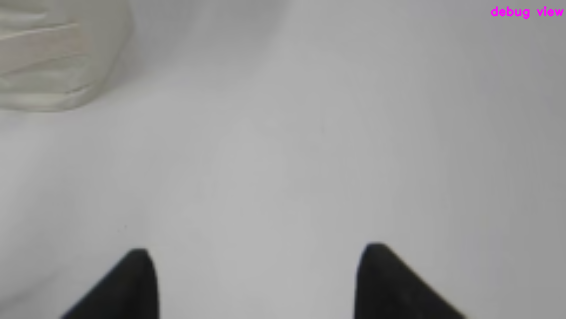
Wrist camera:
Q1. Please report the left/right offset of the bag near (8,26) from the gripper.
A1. Left: 157 millimetres

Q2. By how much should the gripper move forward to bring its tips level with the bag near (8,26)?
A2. 274 millimetres

